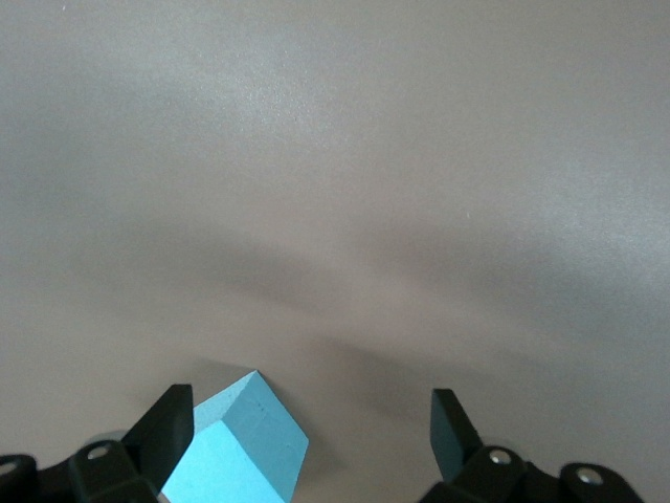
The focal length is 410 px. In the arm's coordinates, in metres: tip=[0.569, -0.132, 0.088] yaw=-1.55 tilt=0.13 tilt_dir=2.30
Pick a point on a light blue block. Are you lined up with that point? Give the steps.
Light blue block: pixel (245, 455)
Spot straight below the gripper: (336, 329)
Gap right in the image ~ -0.043 m
Gap up in the image ~ -0.050 m
Image right, in the arm's axes = (cos(yaw), sin(yaw)) = (cos(-1.55), sin(-1.55)) = (0.021, -1.000)
Image up, in the arm's axes = (-sin(yaw), cos(yaw)) = (1.000, 0.021)
Move = gap right * image right + gap up * image up = -0.043 * (0.021, -1.000) + (-0.050) * (1.000, 0.021) = (-0.051, 0.042) m
Goal = tip + move = (0.569, -0.132) + (-0.051, 0.042) = (0.518, -0.090) m
Distance to move = sqrt((-0.051)**2 + 0.042**2) = 0.066 m
Lined up (within 0.02 m)? 0.066 >= 0.02, so no
